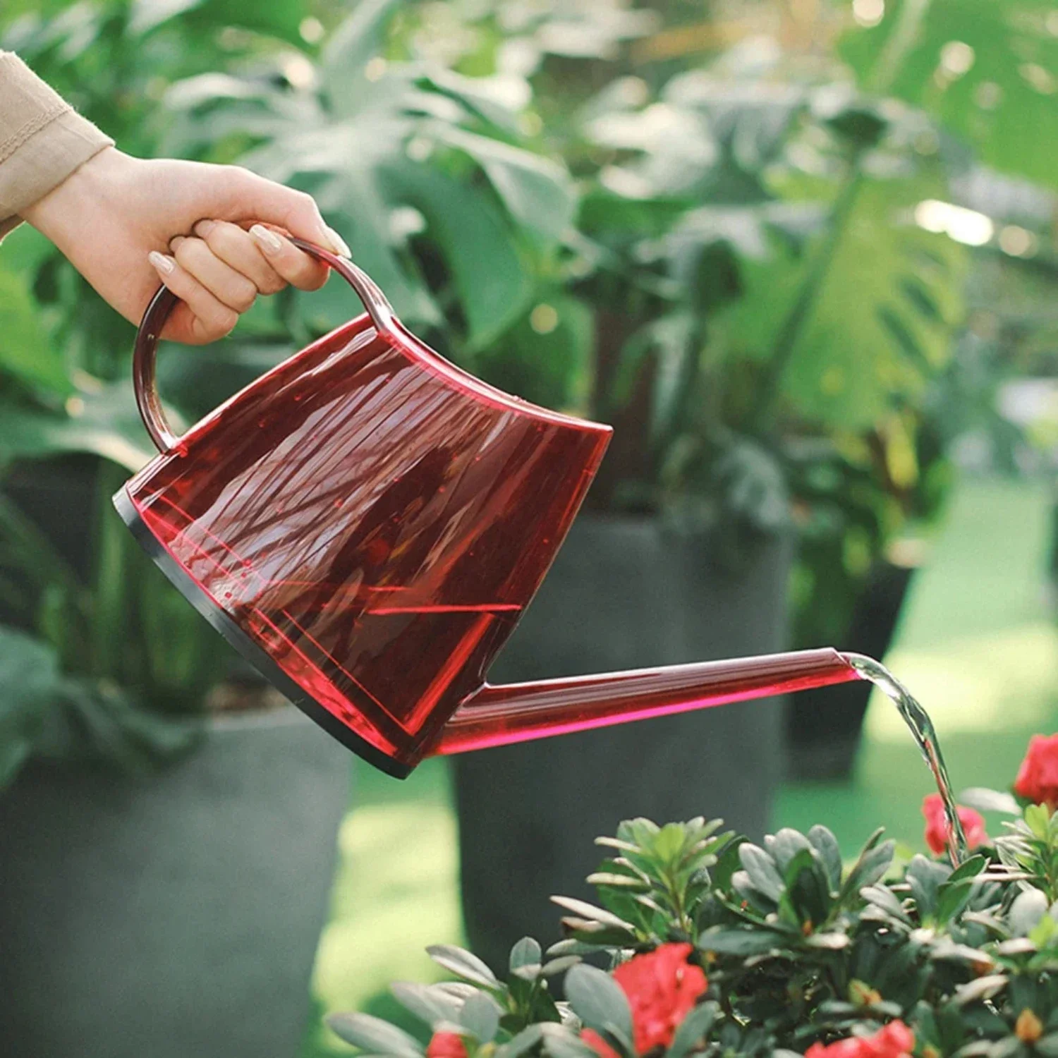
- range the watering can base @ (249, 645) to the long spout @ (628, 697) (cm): 16.0
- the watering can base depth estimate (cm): 93.1
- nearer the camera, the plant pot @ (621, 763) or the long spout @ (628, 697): long spout
